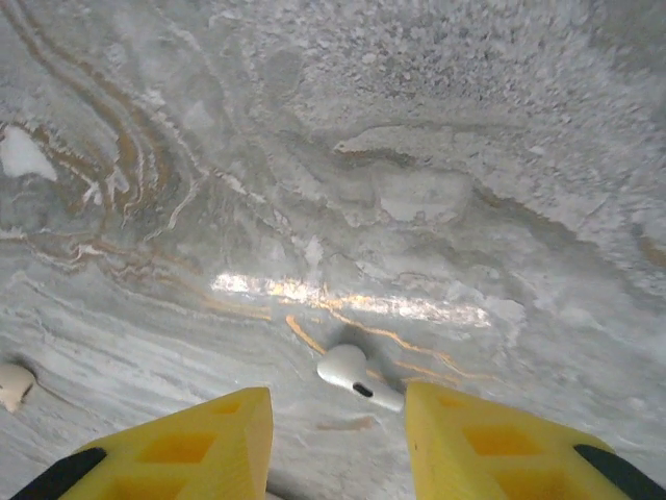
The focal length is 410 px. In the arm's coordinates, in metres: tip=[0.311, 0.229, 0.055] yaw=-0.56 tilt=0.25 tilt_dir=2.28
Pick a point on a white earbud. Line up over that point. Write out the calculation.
White earbud: pixel (340, 367)
Going straight down, the gripper lands at: (369, 313)
Gap right in the image ≈ -0.008 m
Gap up in the image ≈ -0.018 m
Image right, in the arm's axes = (cos(yaw), sin(yaw)) = (cos(-0.56), sin(-0.56)) = (0.847, -0.531)
Image up, in the arm's axes = (-sin(yaw), cos(yaw)) = (0.531, 0.847)
Move = gap right × image right + gap up × image up = -0.008 × (0.847, -0.531) + (-0.018) × (0.531, 0.847) = (-0.016, -0.011) m
Target = tip + move = (0.311, 0.229) + (-0.016, -0.011) = (0.295, 0.218) m
Length of the move = √((-0.016)² + (-0.011)²) = 0.019 m
Lined up before the move (within 0.02 m)? 0.019 < 0.02, so yes
